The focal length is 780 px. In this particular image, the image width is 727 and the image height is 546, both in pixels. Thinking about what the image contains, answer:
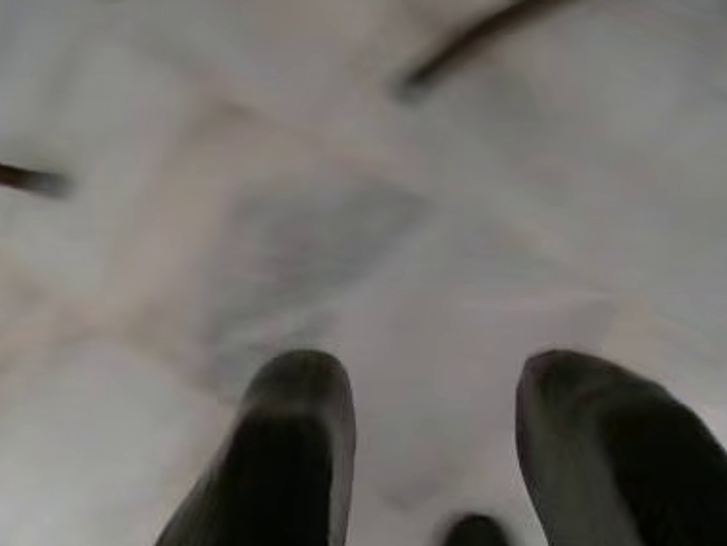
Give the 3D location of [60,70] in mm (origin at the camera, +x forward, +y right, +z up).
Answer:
(835, -323, 214)

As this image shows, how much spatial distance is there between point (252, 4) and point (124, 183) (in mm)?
229

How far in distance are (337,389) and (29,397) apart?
0.746 metres

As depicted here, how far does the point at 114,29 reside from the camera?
0.837 m

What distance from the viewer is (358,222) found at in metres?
0.735

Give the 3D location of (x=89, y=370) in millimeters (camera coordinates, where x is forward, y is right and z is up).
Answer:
(745, -268, -96)

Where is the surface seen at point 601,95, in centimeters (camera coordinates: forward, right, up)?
(75.8, 22.5, 16.7)

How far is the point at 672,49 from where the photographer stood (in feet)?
2.560

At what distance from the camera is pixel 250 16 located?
0.822m

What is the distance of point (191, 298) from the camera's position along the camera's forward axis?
2.451ft

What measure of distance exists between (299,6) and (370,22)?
77 millimetres

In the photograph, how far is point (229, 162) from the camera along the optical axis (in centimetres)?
78.5

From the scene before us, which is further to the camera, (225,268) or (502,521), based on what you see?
(225,268)

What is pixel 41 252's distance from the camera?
0.787 m

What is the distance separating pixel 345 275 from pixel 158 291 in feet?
0.621

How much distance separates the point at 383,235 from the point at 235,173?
0.170 meters

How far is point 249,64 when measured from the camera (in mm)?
810

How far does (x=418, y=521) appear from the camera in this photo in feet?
1.995

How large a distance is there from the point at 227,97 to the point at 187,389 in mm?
301

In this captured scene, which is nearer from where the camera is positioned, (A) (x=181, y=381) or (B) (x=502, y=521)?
(B) (x=502, y=521)
